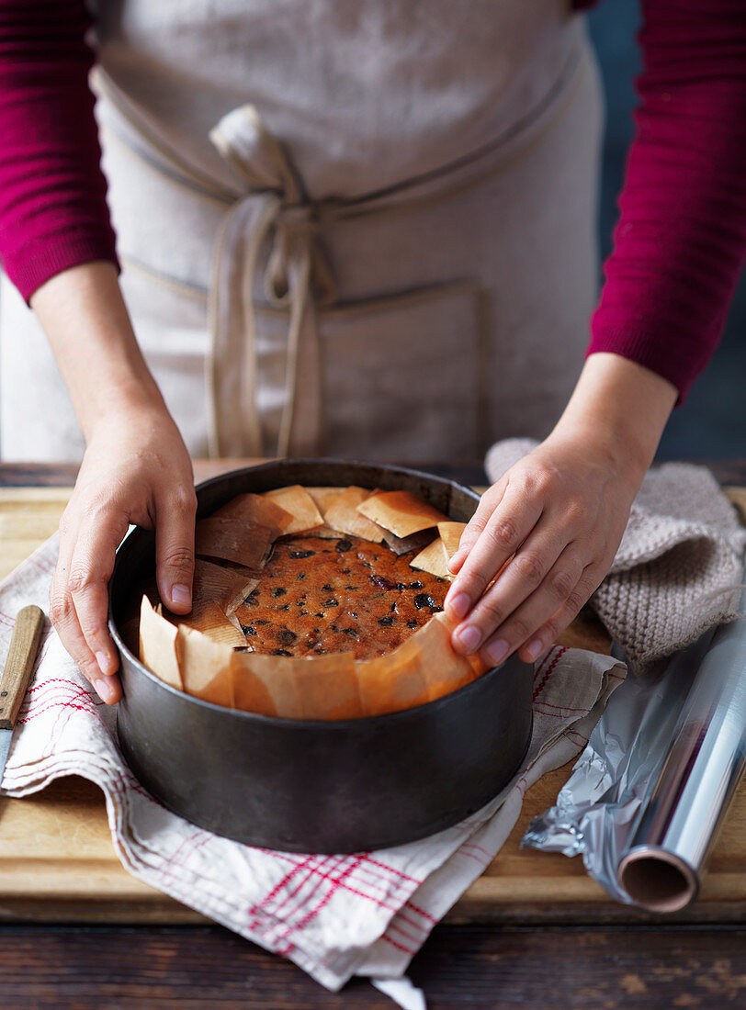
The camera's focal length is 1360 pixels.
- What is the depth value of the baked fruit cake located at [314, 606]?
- Roughly 76.8 centimeters from the viewpoint.
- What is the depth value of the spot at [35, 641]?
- Roughly 82.2 centimeters from the viewpoint.
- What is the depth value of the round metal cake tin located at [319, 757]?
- Roughly 66.5 centimeters from the viewpoint.
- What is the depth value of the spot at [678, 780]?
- Roughly 70.0 centimeters from the viewpoint.
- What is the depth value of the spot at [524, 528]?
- Roughly 74.4 centimeters from the viewpoint.
